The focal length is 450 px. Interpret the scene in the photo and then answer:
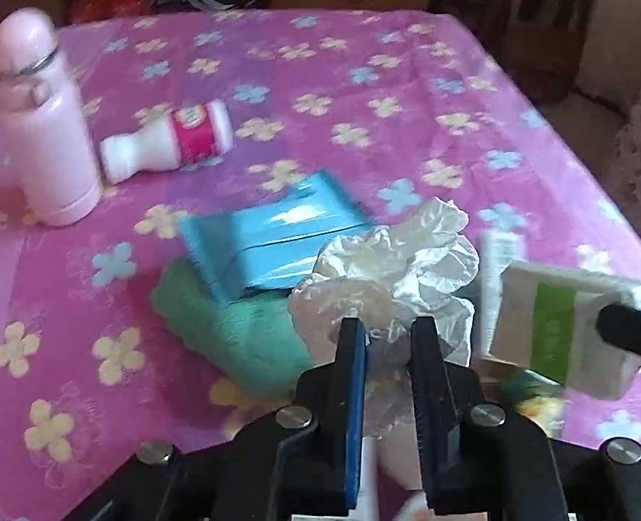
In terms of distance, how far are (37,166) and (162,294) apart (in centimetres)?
13.8

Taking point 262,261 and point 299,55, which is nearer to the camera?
point 262,261

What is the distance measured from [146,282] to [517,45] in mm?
1367

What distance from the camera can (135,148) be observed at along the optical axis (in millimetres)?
341

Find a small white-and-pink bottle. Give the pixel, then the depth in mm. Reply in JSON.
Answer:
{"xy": [170, 146], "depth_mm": 345}

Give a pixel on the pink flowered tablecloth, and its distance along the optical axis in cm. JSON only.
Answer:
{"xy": [308, 79], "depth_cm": 49.1}

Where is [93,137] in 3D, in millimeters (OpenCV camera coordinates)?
(-232, -116, 398)

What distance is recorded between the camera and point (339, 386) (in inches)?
3.69

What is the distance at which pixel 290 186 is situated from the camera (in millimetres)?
373

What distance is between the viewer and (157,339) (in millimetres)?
276

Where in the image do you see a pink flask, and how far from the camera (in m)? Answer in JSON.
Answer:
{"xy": [46, 131], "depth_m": 0.260}

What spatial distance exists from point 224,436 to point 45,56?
26.5cm

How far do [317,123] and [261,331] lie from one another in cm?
26.8

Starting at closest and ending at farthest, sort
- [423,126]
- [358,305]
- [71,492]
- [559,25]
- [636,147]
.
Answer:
[358,305] → [71,492] → [423,126] → [636,147] → [559,25]

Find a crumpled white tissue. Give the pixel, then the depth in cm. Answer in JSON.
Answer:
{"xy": [397, 277], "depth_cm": 13.7}

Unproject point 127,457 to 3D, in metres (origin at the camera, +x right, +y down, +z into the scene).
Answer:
(-0.114, 0.115, 0.225)

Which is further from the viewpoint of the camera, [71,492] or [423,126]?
[423,126]

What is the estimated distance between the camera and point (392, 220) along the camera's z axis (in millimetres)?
359

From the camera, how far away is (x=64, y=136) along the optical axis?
0.28 m

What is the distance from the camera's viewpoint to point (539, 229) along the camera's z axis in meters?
0.37

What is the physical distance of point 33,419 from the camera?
228mm
